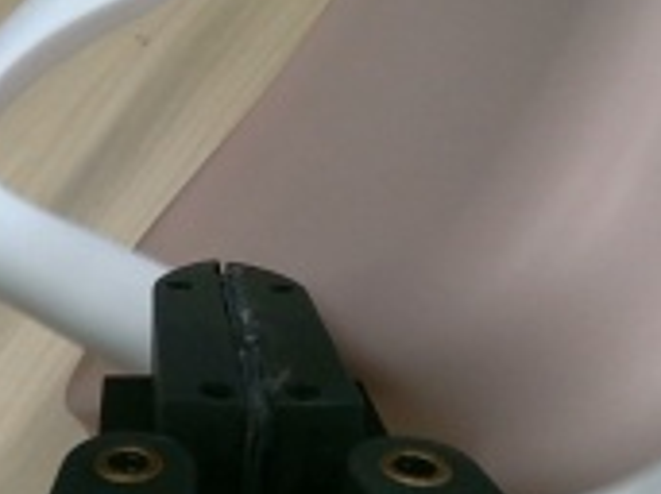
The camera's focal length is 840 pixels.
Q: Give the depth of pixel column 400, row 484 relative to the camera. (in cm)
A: 7.1 centimetres.
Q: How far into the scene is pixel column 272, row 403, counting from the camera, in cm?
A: 7.8 centimetres.
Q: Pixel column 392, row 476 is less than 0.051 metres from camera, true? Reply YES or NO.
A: NO.
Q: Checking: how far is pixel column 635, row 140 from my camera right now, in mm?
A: 103 millimetres.
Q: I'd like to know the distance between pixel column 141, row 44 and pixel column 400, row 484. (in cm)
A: 41.1 centimetres.
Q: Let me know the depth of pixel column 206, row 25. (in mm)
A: 457 millimetres.
